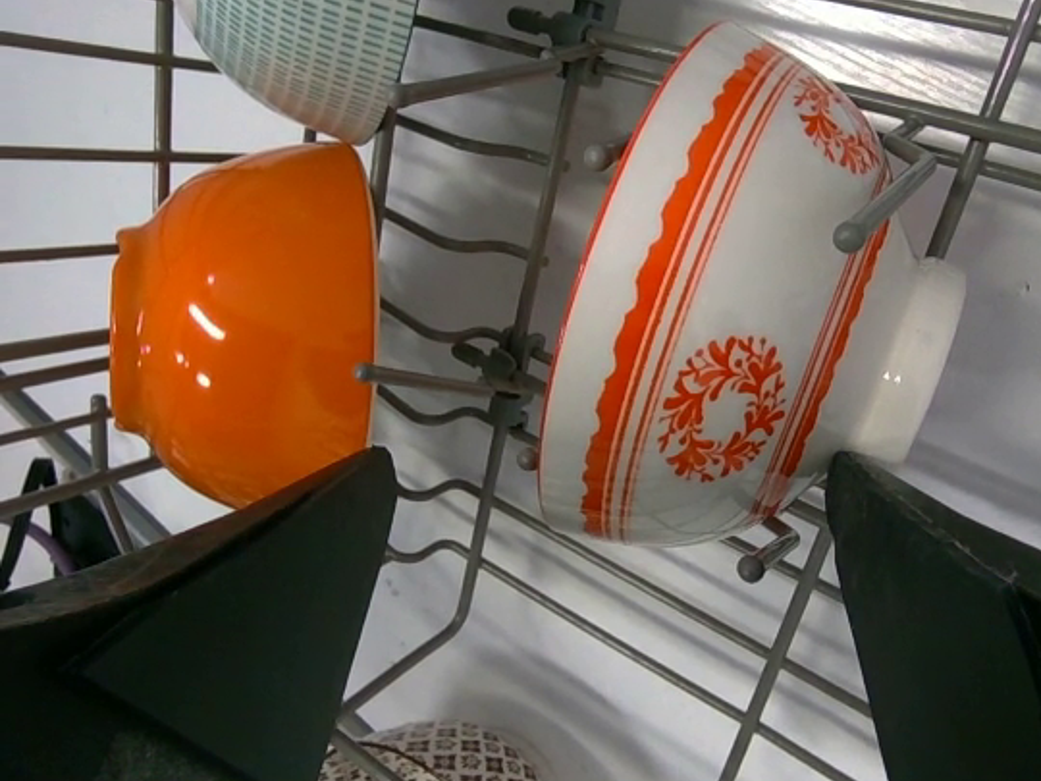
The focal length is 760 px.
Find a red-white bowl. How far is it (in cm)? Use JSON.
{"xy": [735, 350], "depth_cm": 12.1}
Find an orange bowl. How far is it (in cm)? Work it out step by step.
Pixel: (245, 286)
Edges: (112, 324), (374, 324)
Size in pixels = 374 − 112 = 262 px
Actual size ≈ 6.6 cm
Depth = focal length × actual size ÷ size in pixels = 760 × 6.6 ÷ 262 = 19.1 cm
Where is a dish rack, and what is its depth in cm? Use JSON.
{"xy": [588, 51], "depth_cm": 20.4}
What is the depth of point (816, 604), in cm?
24.7
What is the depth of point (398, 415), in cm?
32.4
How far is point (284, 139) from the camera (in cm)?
32.3
